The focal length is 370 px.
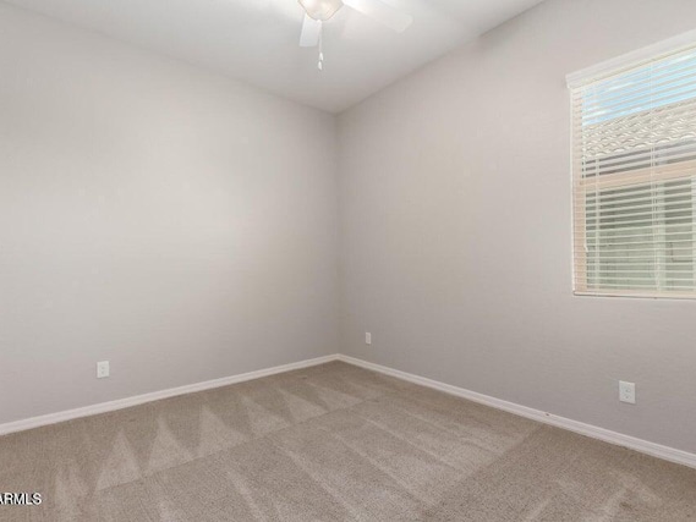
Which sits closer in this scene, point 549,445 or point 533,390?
point 549,445

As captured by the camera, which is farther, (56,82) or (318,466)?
(56,82)

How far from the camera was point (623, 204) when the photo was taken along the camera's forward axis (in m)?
2.19

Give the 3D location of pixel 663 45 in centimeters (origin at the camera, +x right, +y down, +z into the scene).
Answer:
(169, -116, 198)

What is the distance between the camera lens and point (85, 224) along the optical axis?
264 centimetres

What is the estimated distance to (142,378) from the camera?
2879 millimetres

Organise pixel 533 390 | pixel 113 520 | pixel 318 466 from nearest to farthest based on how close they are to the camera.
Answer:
pixel 113 520 → pixel 318 466 → pixel 533 390

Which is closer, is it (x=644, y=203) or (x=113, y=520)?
(x=113, y=520)

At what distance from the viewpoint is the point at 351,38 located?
2.81 m

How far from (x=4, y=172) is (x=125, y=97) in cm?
97

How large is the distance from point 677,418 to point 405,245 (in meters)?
2.14

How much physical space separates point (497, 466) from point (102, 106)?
3.50 metres

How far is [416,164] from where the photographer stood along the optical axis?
3.31m

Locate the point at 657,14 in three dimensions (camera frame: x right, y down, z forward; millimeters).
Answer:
(1684, -1345, 2012)

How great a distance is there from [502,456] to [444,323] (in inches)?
47.4

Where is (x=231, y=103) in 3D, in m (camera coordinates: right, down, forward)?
(-1.07, -1.45, 3.38)

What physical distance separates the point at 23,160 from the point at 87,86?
699 millimetres

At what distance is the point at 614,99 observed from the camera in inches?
87.0

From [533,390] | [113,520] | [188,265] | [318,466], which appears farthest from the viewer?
[188,265]

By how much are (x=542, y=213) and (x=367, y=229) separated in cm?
173

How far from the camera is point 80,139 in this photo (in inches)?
103

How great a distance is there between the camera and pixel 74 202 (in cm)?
260

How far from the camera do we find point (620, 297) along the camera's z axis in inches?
85.1
